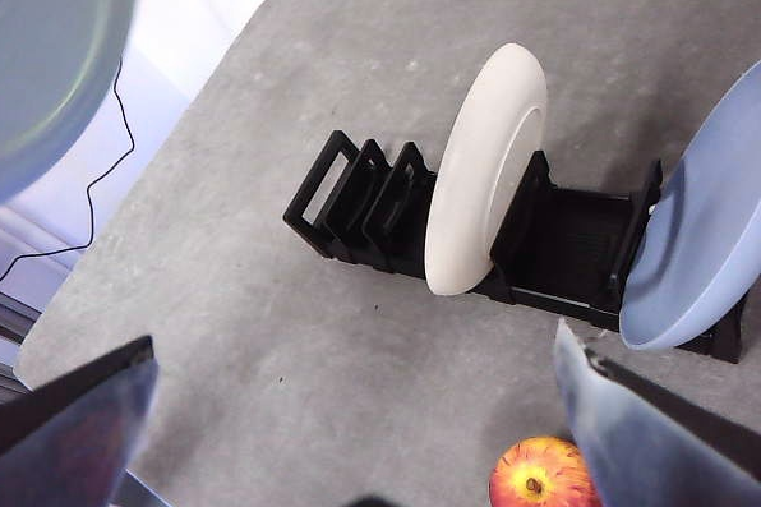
The image puts the green plate at pixel x=22, y=51 at a depth of 20.7 centimetres.
In the plane normal to the approach direction, the tool must move to align with the apple at pixel x=539, y=494 by 10.8 centimetres right and 20.0 centimetres down.
Measured against the claw, the green plate at pixel x=22, y=51 lies left.
